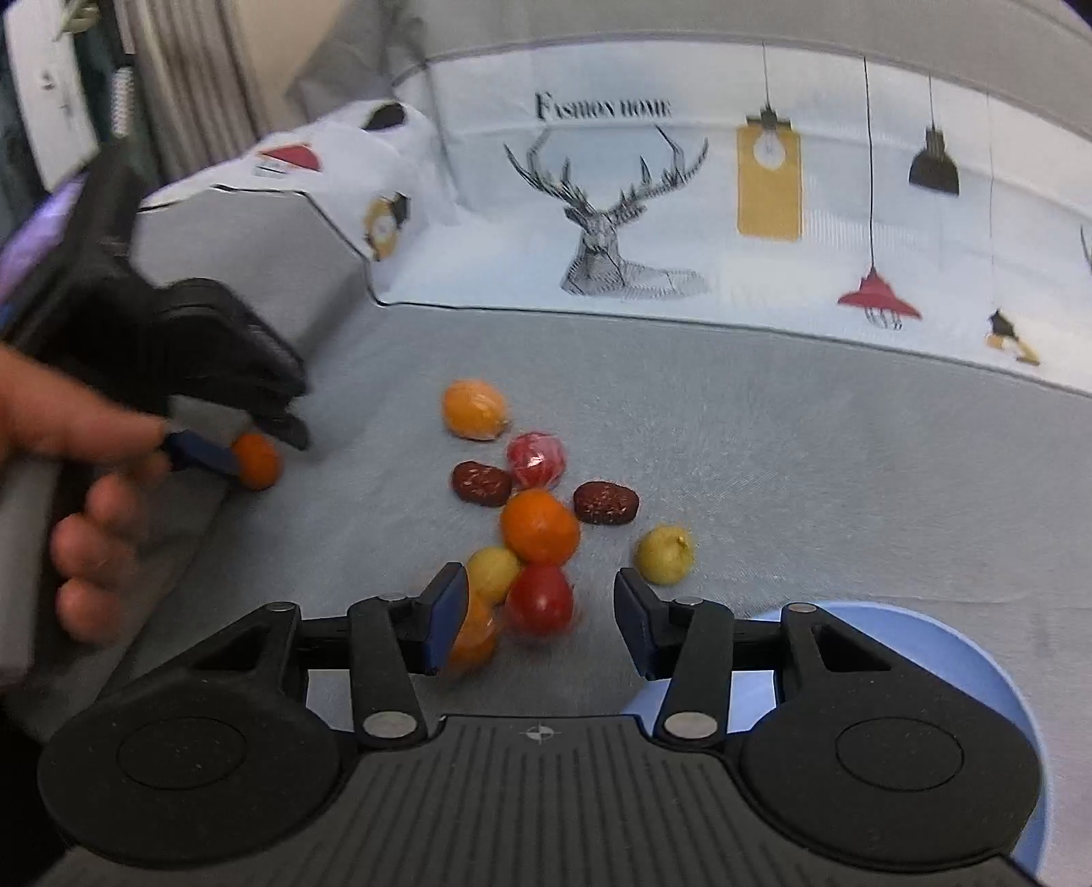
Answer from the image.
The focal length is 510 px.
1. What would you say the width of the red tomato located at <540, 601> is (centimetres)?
Just about 2.8 cm.
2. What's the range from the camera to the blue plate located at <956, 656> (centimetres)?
I'd say 14.8 cm.
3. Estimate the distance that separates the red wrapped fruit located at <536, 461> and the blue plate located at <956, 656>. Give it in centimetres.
About 22.4 cm.
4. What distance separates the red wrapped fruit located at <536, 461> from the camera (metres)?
It's roughly 0.262 m from the lens.
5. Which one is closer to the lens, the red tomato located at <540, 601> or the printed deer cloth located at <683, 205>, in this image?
The red tomato is the nearer one.
